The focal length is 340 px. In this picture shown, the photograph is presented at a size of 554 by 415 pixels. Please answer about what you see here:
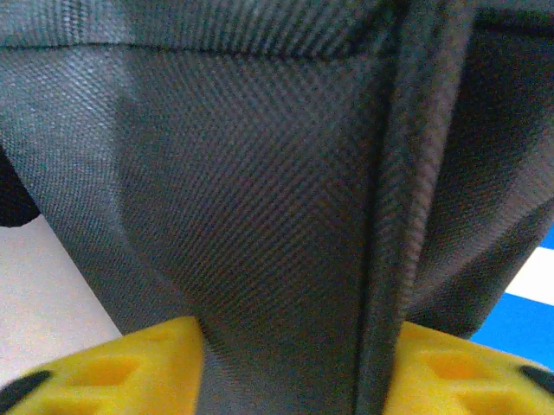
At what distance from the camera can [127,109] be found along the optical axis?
0.238 feet

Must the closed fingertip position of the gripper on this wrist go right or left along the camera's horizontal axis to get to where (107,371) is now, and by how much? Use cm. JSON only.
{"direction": "left", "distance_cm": 3.7}

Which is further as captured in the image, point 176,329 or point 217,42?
point 176,329

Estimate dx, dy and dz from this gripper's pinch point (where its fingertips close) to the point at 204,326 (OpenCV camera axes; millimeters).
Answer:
(-21, -2, -2)

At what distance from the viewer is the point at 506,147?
0.061 meters

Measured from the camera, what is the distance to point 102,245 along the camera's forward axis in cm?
9.9

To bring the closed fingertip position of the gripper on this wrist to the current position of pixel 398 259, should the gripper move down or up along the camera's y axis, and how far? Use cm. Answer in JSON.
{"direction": "up", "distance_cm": 2.5}

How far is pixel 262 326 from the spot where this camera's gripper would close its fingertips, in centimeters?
1.3

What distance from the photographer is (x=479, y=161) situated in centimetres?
6.3

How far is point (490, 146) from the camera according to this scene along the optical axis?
61 millimetres

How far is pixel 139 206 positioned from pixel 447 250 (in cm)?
7.3

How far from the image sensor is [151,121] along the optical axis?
0.071 m

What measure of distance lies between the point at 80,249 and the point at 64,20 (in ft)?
0.221

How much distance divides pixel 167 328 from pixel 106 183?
0.128 ft

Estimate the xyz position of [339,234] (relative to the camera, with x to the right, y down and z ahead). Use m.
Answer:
(0.012, 0.005, 0.064)

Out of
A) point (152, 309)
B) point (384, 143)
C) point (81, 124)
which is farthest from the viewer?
point (152, 309)

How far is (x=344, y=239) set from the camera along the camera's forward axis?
64 mm

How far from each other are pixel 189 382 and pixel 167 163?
0.053 m

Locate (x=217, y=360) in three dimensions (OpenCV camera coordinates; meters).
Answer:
(-0.017, 0.044, 0.097)

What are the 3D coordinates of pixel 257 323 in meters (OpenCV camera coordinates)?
(-0.005, 0.029, 0.083)

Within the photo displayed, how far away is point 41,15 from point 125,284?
74mm

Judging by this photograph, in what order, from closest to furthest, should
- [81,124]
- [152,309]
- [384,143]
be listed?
[384,143], [81,124], [152,309]

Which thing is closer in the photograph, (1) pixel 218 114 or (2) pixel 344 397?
(1) pixel 218 114

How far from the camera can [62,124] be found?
7.9 cm

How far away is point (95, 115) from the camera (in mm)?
76

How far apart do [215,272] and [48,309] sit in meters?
0.091

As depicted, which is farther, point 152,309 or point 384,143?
point 152,309
